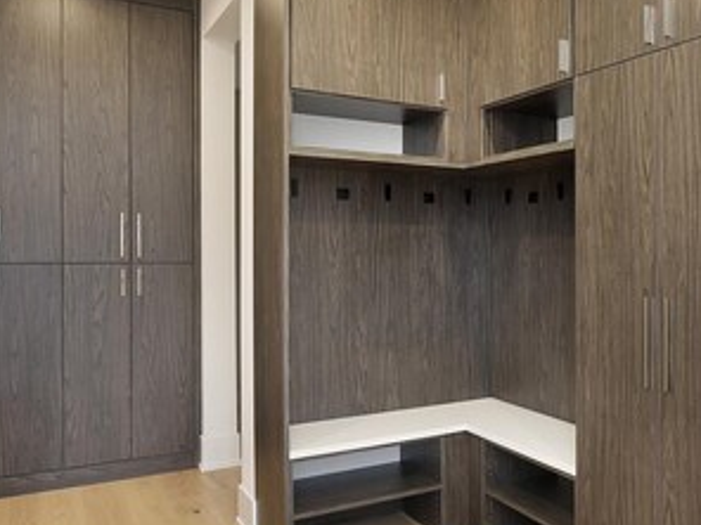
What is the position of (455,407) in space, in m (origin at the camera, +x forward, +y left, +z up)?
(3.42, -0.54, -0.73)

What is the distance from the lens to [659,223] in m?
2.02

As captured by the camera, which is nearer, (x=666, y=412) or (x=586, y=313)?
(x=666, y=412)

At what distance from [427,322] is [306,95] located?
125 cm

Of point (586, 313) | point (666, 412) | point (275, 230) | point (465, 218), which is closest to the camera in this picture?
point (666, 412)

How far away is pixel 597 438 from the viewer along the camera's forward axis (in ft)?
7.51

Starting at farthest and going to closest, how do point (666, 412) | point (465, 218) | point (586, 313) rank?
point (465, 218)
point (586, 313)
point (666, 412)

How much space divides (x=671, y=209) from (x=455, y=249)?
1.59 meters

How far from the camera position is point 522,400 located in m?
3.30

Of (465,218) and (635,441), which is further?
(465,218)

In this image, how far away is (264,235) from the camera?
9.95 feet

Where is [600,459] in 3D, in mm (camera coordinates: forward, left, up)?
(2282, -872, -688)

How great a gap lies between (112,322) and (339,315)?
57.3 inches

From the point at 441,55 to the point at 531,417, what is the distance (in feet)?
5.60

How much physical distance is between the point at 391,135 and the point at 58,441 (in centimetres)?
243

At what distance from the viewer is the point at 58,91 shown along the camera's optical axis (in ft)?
13.3

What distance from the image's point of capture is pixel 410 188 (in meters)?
3.45

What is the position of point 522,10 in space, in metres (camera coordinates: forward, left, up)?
(2.71, -0.70, 1.02)

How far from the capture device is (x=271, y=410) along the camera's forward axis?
2.98 meters

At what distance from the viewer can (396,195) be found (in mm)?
3435

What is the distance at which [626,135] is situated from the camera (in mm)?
2147

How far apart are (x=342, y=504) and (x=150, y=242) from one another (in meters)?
1.99

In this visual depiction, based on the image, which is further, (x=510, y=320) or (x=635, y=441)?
(x=510, y=320)
